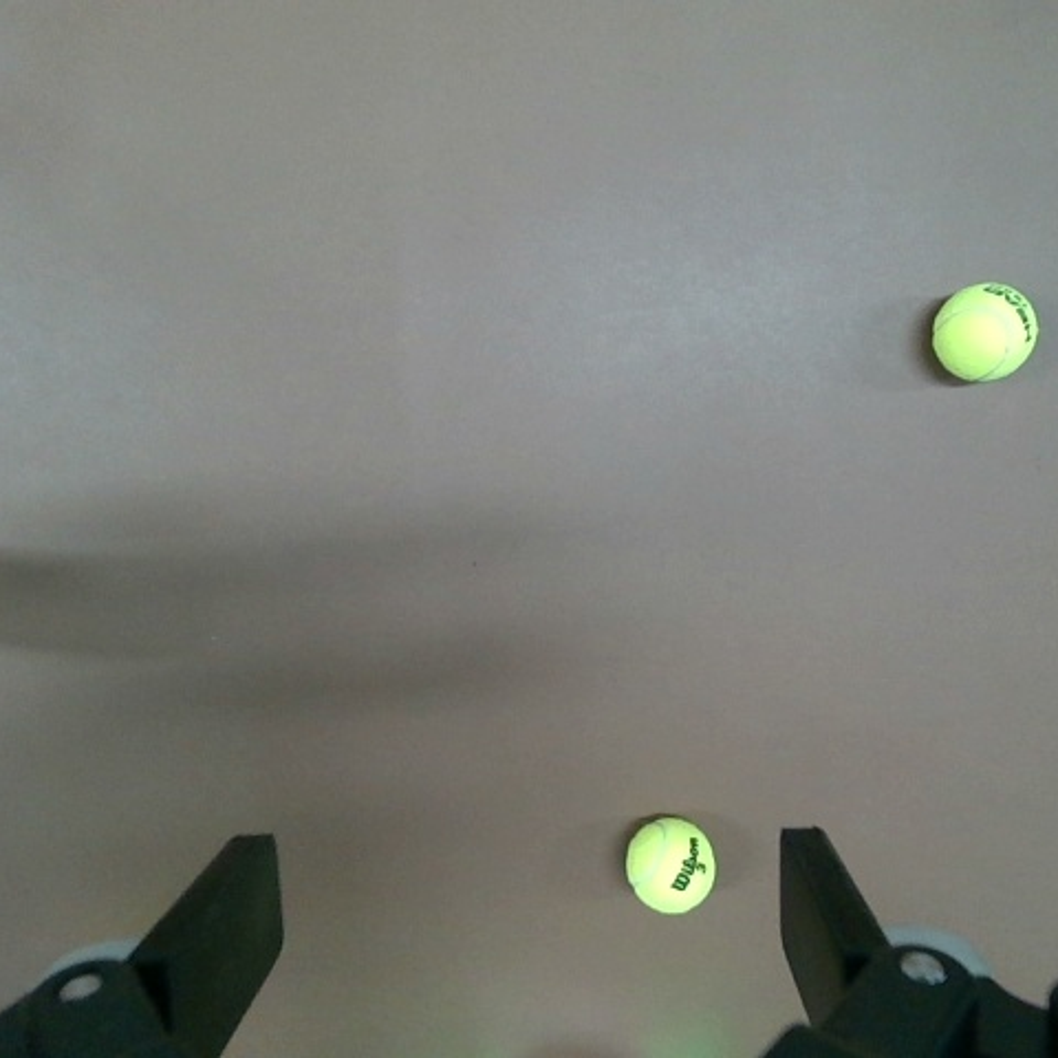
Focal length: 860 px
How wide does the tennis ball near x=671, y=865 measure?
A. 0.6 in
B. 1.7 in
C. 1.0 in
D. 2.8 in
D.

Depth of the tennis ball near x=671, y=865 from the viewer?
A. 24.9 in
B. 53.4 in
A.

